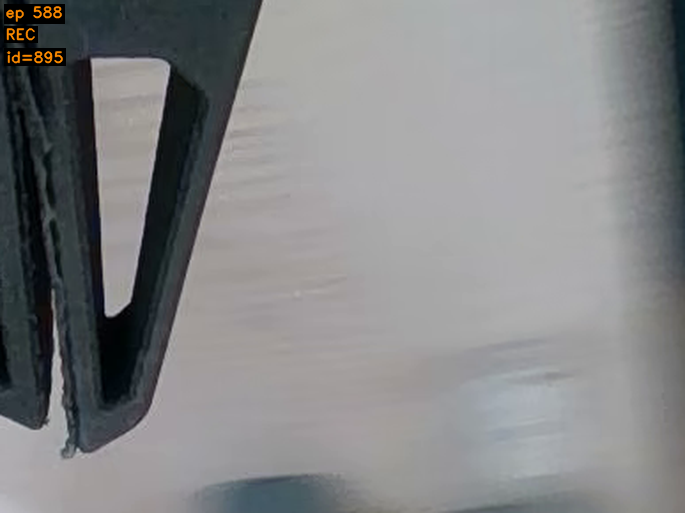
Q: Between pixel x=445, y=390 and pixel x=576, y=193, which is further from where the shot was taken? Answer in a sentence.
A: In this photo, of pixel x=576, y=193 and pixel x=445, y=390, the more distant one is pixel x=445, y=390.
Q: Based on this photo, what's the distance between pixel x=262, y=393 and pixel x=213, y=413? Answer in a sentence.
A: The real-world distance between pixel x=262, y=393 and pixel x=213, y=413 is approximately 5.2 centimeters.
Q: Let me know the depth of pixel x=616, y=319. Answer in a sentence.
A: Pixel x=616, y=319 appears at a camera distance of 85.6 centimeters.
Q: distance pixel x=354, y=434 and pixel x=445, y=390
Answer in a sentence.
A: The direct distance between pixel x=354, y=434 and pixel x=445, y=390 works out to 10.3 centimeters.
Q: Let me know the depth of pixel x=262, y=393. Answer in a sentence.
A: From where the picture was taken, pixel x=262, y=393 is about 91.1 centimeters away.
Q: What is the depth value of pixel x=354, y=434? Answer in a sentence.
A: The distance between the lens and pixel x=354, y=434 is 99.3 centimeters.
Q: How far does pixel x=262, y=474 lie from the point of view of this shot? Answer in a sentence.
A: Pixel x=262, y=474 appears at a camera distance of 105.4 centimeters.
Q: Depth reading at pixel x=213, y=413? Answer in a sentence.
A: The z-distance from the camera to pixel x=213, y=413 is 93.4 centimeters.
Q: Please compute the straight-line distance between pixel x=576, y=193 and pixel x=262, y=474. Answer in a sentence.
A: The segment joining pixel x=576, y=193 and pixel x=262, y=474 has a length of 46.3 centimeters.
